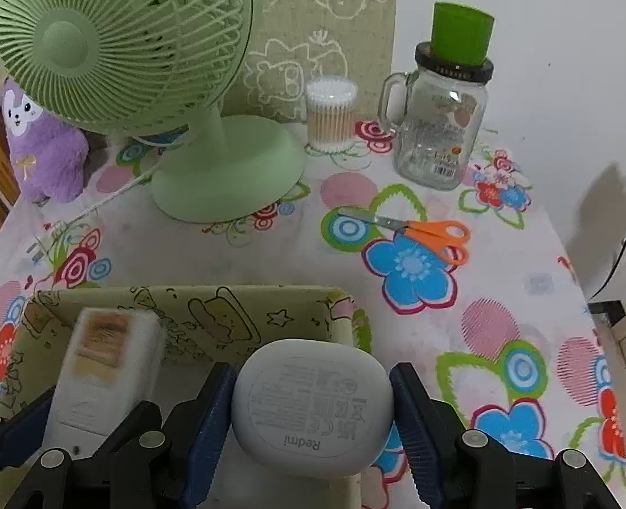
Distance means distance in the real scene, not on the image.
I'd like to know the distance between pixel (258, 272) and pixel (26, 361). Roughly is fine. around 8 inches
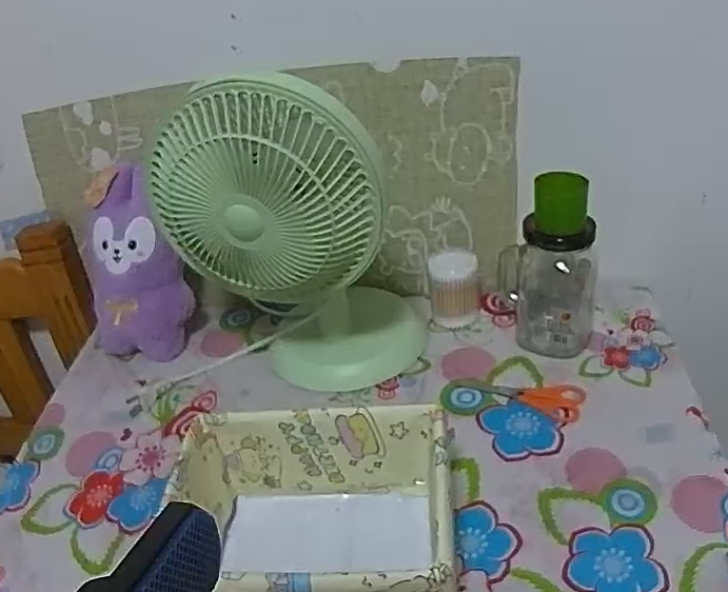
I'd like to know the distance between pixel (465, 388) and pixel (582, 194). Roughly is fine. around 9 inches
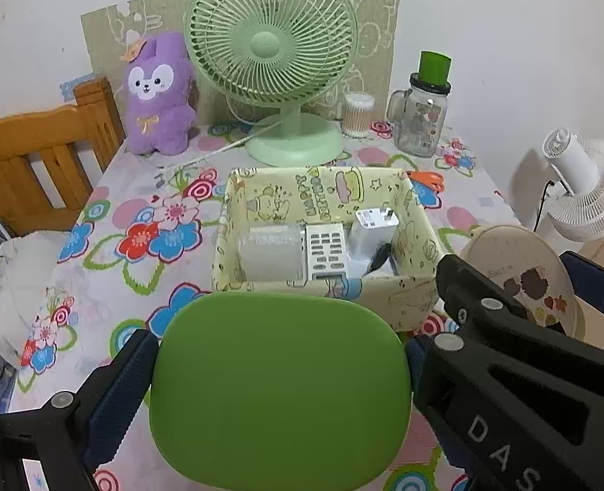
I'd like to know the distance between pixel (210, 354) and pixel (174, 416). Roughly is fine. around 1 inch
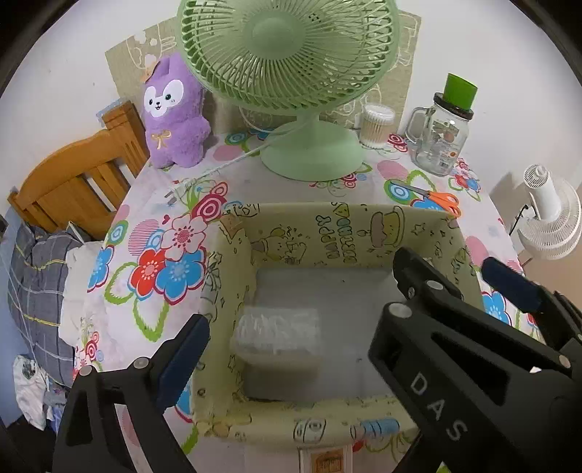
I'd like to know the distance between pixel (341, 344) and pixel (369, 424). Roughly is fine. around 4 inches
